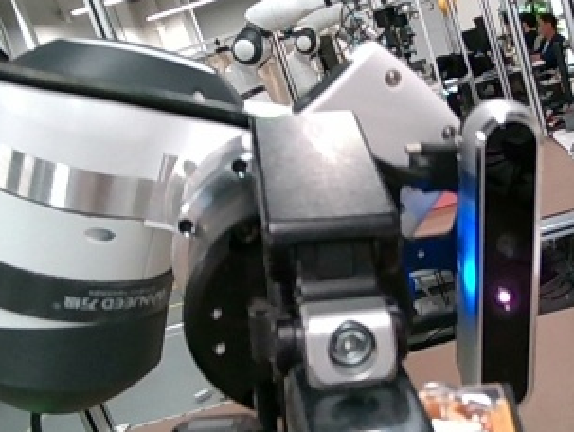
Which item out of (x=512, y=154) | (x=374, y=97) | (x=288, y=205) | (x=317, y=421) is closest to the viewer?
(x=317, y=421)

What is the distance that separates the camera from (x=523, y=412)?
1024 millimetres

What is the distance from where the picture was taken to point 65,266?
0.327 metres

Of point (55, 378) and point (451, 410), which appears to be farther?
point (55, 378)

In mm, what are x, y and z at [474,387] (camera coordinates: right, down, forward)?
(38, 35, 145)

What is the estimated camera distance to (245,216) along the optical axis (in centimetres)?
20.5

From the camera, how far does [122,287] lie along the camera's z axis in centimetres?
33.9

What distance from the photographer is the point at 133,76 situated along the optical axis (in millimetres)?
306

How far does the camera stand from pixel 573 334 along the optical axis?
1200mm

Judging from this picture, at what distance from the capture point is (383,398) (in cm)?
12.8

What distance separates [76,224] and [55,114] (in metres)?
0.046

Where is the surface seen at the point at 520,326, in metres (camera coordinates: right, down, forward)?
(0.068, 0.033, 0.207)

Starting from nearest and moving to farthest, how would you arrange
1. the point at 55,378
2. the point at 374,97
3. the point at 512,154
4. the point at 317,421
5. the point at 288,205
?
1. the point at 317,421
2. the point at 288,205
3. the point at 512,154
4. the point at 374,97
5. the point at 55,378

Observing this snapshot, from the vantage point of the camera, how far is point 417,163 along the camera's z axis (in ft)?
0.735

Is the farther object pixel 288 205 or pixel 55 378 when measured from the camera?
pixel 55 378

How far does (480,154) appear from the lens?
199 mm

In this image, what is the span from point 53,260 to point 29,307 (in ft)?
0.079

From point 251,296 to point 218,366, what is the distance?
0.028m

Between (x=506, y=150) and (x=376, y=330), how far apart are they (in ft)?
0.287

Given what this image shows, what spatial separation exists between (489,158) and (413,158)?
0.118 feet

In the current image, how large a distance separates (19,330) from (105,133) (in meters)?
0.095

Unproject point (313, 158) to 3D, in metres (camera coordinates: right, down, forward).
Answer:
(0.006, -0.013, 0.162)

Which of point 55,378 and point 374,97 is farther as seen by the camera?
point 55,378
